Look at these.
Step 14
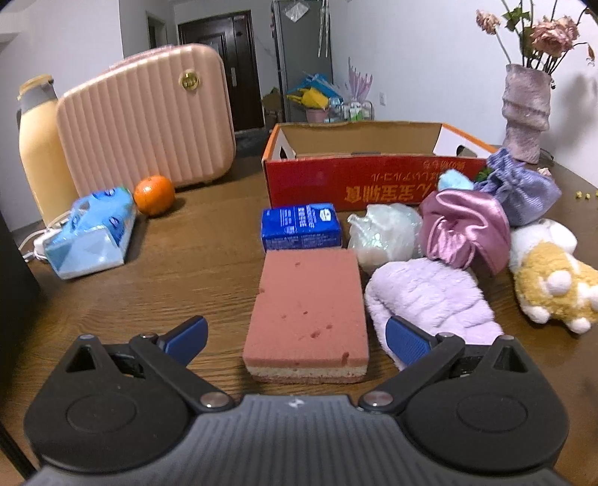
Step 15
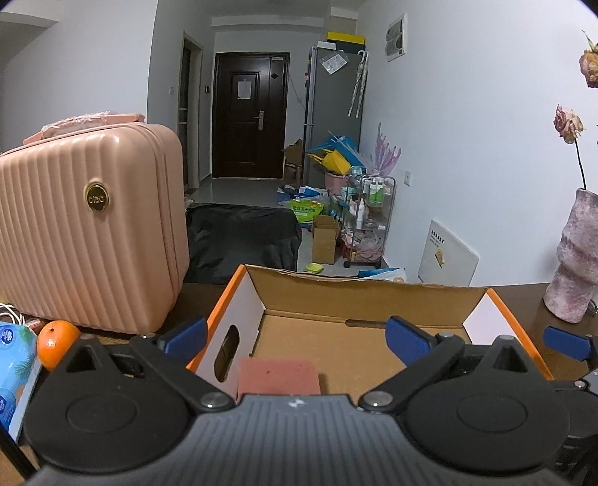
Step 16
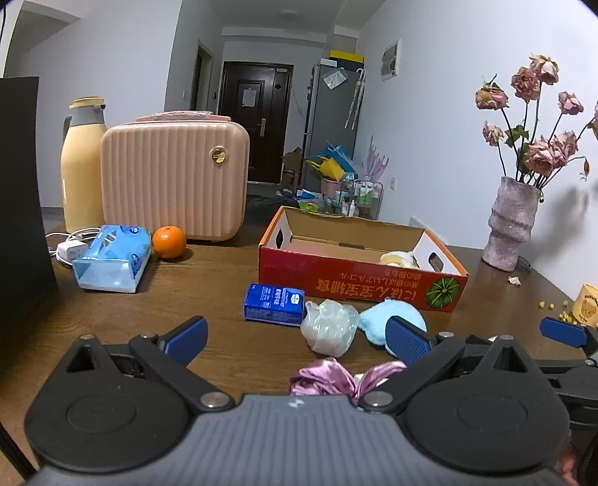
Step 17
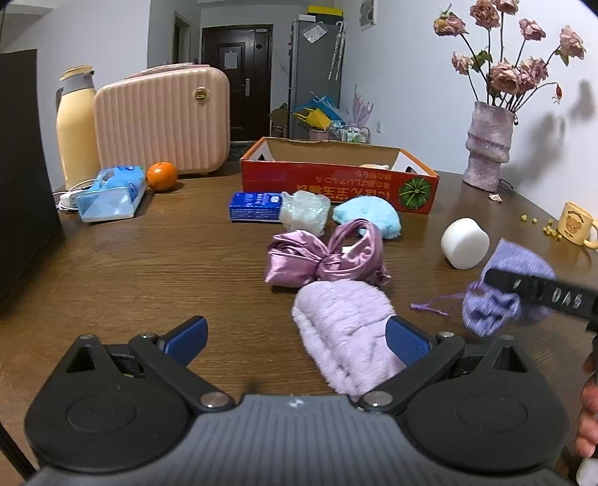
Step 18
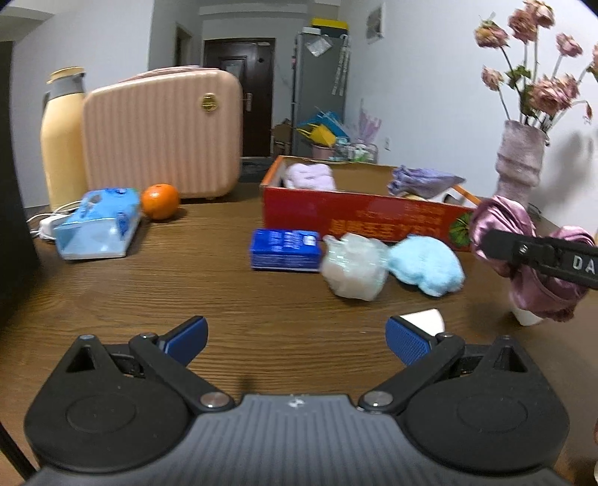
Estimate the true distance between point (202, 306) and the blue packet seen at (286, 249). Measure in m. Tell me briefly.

Somewhere around 0.102 m.

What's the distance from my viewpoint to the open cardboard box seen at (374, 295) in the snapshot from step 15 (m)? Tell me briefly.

Close to 0.322 m.

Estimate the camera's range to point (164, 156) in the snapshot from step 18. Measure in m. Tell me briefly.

Close to 0.412 m.

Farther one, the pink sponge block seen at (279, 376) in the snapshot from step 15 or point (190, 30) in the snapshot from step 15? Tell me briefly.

My answer is point (190, 30) in the snapshot from step 15.

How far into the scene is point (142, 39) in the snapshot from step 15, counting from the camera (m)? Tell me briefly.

The depth is 1.594 m.

